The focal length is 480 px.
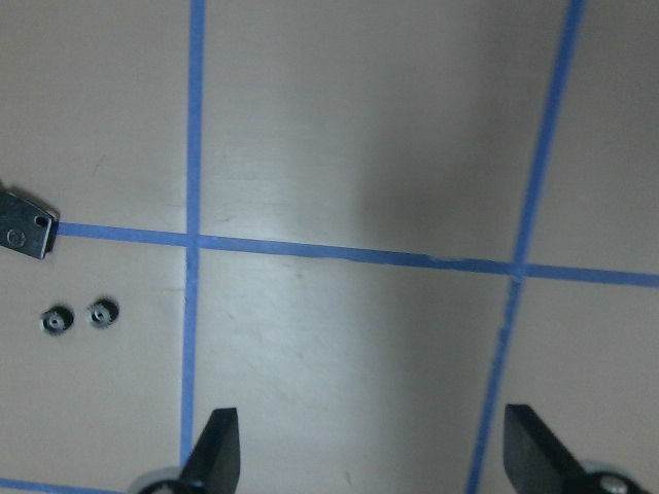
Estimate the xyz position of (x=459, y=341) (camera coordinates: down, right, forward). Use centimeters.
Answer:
(7.0, 9.7, 36.4)

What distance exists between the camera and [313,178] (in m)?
0.34

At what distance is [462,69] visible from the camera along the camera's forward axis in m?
0.32

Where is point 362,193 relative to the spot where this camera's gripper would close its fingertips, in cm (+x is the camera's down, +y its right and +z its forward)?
(-9.7, 0.9, 18.1)

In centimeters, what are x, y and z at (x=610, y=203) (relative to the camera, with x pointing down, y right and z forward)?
(-3.2, 19.4, 33.4)

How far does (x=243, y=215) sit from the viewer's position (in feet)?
1.15

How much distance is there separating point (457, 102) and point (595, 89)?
9.0cm

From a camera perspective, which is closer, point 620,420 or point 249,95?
point 249,95

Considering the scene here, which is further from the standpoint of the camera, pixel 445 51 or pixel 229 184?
pixel 229 184

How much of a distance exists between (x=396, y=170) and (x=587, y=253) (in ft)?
0.49

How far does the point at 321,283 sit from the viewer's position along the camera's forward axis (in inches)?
14.14

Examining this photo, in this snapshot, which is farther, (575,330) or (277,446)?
(277,446)

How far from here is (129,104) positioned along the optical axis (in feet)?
1.10

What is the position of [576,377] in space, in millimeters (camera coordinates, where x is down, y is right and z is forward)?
(99, 188, 367)

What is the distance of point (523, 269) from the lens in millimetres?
348

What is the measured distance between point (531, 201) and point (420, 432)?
0.20 m

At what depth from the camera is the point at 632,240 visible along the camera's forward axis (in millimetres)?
339

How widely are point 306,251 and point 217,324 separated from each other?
9.2 cm

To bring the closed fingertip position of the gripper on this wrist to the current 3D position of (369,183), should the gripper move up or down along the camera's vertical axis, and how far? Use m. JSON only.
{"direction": "up", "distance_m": 0.104}

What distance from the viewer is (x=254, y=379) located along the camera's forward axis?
0.38 metres

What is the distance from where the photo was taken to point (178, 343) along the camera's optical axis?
377 millimetres

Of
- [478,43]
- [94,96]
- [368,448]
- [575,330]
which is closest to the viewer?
[478,43]

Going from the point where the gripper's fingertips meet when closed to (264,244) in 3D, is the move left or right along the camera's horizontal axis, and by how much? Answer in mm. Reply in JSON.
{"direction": "left", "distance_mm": 63}

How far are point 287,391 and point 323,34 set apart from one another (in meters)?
0.27

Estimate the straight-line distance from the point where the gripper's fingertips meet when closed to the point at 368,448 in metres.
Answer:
0.26

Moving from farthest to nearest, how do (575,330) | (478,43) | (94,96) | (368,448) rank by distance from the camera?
(368,448)
(575,330)
(94,96)
(478,43)

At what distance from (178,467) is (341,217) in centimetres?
25.7
